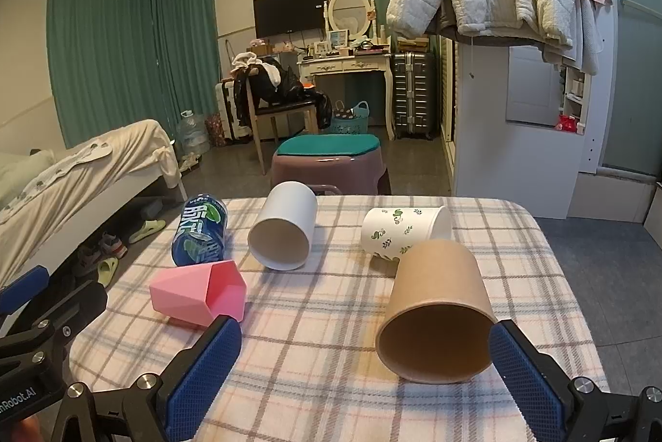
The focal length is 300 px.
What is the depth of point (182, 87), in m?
2.785
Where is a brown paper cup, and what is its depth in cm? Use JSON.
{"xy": [432, 334], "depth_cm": 23.1}
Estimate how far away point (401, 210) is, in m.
0.304
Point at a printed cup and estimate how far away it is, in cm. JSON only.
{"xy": [391, 232], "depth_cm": 29.2}
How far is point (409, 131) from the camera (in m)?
2.276
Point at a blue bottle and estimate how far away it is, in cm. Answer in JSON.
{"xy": [198, 240], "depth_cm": 29.6}
